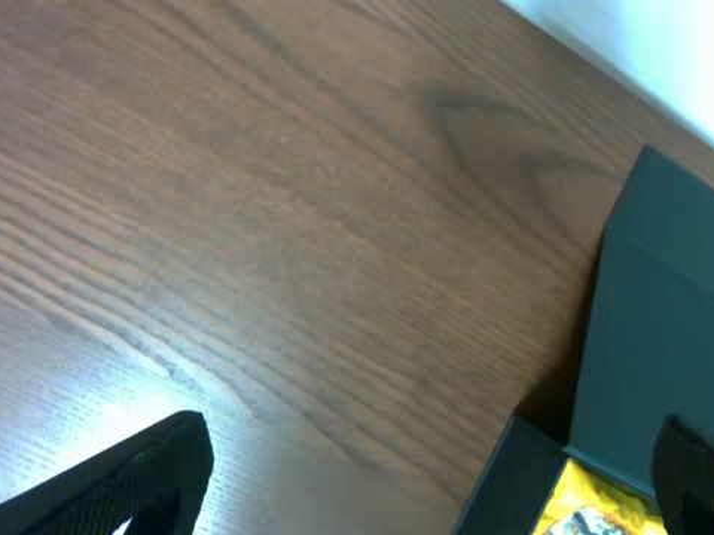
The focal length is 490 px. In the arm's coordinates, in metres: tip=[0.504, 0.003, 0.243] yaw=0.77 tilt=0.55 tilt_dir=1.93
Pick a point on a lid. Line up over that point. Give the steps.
Lid: at (702, 281)
Spot straight below the gripper: (339, 329)
Gap right in the picture ≈ 0.296 m
Gap up in the picture ≈ 0.039 m
Picture right, in the arm's axes = (cos(yaw), sin(yaw)) = (cos(0.77), sin(0.77)) = (0.718, 0.696)
Picture up, in the arm's axes = (-sin(yaw), cos(yaw)) = (-0.696, 0.718)
Move = gap right × picture right + gap up × picture up = 0.296 × (0.718, 0.696) + 0.039 × (-0.696, 0.718) = (0.185, 0.234) m
Goal = tip + move = (0.504, 0.003) + (0.185, 0.234) = (0.689, 0.237) m
Length of the move = √(0.185² + 0.234²) = 0.298 m
Lined up already (within 0.02 m)? 0.298 ≥ 0.02, so no
